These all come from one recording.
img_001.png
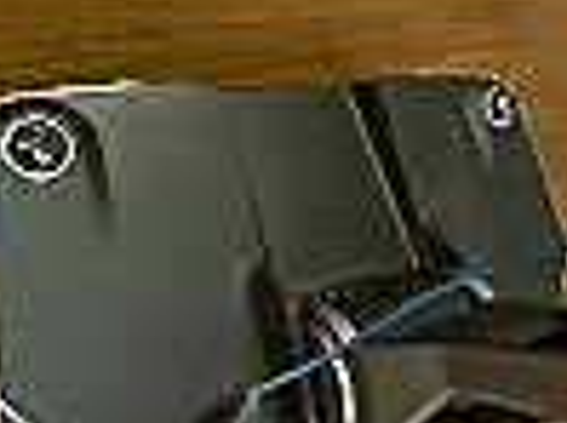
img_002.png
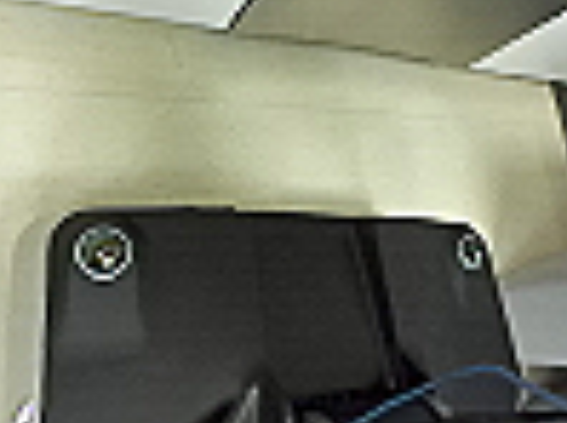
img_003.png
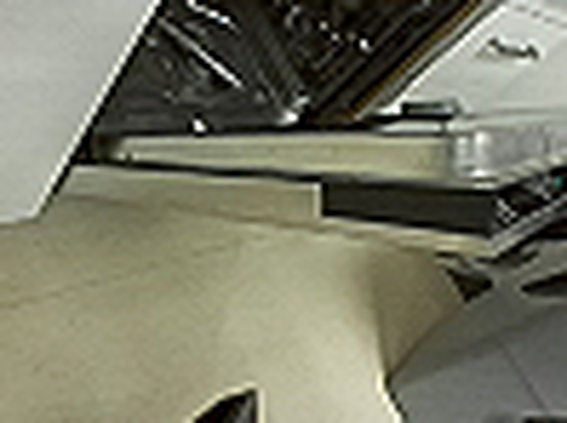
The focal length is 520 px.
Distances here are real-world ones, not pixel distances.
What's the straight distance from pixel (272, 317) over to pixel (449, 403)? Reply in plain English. Around 42.9 centimetres, point to point.
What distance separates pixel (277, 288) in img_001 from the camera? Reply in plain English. Pixel (277, 288) in img_001 sits about 49.6 centimetres away.
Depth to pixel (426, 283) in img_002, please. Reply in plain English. Looks like 74.3 centimetres.
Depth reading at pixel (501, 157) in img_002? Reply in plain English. Roughly 135.2 centimetres from the viewpoint.
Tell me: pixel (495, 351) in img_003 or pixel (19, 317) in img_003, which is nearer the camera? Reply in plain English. That would be pixel (19, 317) in img_003.
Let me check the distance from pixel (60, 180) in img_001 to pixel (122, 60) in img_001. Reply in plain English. approx 29.3 centimetres
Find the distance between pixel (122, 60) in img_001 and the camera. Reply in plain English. 69.5 centimetres from the camera.
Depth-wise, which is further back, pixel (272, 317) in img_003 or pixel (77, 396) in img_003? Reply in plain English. Pixel (272, 317) in img_003 is further.
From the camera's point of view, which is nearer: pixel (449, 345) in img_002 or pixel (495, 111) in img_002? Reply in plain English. I'd say pixel (449, 345) in img_002.
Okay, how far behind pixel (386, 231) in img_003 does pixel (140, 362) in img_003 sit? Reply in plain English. Pixel (140, 362) in img_003 is farther by 53.2 centimetres.
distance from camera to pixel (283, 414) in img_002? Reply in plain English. Around 55.2 centimetres.
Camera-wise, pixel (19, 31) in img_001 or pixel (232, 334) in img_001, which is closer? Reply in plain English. Pixel (232, 334) in img_001, I think.
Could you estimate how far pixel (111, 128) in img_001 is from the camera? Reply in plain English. 48.5 centimetres, roughly.
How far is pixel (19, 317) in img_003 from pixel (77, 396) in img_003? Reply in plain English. approx 15.5 centimetres
